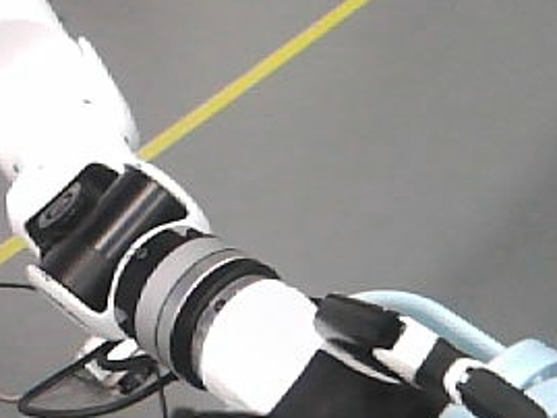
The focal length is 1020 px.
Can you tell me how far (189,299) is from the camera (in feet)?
1.38

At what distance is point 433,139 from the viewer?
207.9cm

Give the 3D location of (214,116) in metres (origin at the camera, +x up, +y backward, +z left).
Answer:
(0.214, -2.370, 0.149)

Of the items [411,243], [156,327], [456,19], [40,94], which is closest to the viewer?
[156,327]

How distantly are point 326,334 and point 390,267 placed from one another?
1.41 metres

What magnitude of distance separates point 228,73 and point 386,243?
833 mm

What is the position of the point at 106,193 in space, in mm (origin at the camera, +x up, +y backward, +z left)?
(7, -472, 79)

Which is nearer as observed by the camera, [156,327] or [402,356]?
[402,356]

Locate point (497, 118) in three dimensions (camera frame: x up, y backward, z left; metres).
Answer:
(0.185, -2.091, -0.451)

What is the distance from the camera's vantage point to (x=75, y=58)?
66.6cm

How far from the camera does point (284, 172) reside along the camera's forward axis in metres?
2.11

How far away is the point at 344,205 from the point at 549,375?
1.58 m

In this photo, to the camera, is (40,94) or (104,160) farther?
(40,94)

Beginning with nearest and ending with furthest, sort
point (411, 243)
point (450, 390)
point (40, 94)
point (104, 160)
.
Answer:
point (450, 390)
point (104, 160)
point (40, 94)
point (411, 243)

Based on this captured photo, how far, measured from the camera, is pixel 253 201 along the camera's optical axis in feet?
6.75

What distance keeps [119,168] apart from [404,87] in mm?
1829

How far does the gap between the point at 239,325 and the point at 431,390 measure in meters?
0.08

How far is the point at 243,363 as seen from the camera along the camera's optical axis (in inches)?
15.83

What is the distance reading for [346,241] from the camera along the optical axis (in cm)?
188.3

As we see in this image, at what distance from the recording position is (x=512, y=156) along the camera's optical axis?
1972mm

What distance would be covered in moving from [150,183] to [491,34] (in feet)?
6.68

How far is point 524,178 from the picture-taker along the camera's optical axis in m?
1.91

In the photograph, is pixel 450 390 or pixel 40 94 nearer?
pixel 450 390
